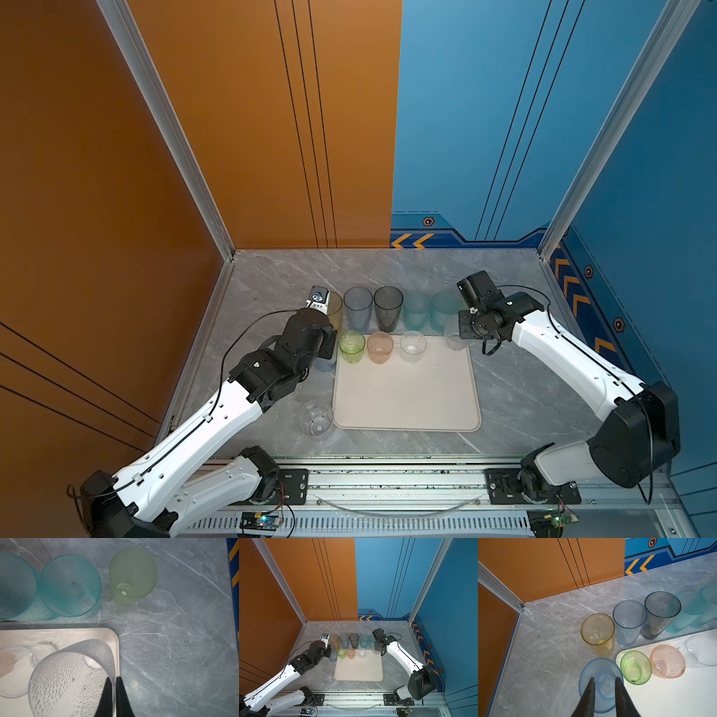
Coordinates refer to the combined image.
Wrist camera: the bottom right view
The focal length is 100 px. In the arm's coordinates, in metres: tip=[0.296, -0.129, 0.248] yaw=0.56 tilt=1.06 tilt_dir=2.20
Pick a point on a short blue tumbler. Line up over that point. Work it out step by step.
Short blue tumbler: pixel (606, 689)
Where the gripper would land: (613, 693)
Error right in the picture ≈ -0.022 m
Error up in the picture ≈ 0.009 m
Picture right, in the arm's axes = (cos(yaw), sin(yaw)) = (cos(0.56), sin(0.56)) = (0.847, 0.531)
Picture up, in the arm's axes = (-sin(yaw), cos(yaw)) = (-0.531, 0.847)
Move = error right × picture right + error up × picture up = -0.022 × (0.847, 0.531) + 0.009 × (-0.531, 0.847) = (-0.023, -0.004) m
Target = tip + move = (0.296, -0.129) + (-0.023, -0.004) = (0.273, -0.133) m
Distance to move = √((-0.023)² + (-0.004)²) = 0.023 m
Lined up before moving (within 0.02 m)? 0.023 ≥ 0.02, so no
